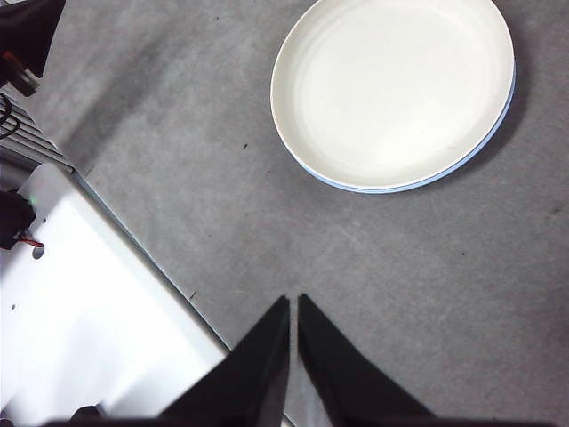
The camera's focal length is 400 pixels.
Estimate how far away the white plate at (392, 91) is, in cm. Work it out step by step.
Actual size: about 20.2 cm
Edges: (271, 96), (511, 96)
Size in pixels = 511 - 271 = 240 px
Distance from the camera = focal length * actual size / size in pixels = 400 * 20.2 / 240 = 33.7 cm
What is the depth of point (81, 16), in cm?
57.7
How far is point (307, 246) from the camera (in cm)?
35.6
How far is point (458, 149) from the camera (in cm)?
31.5
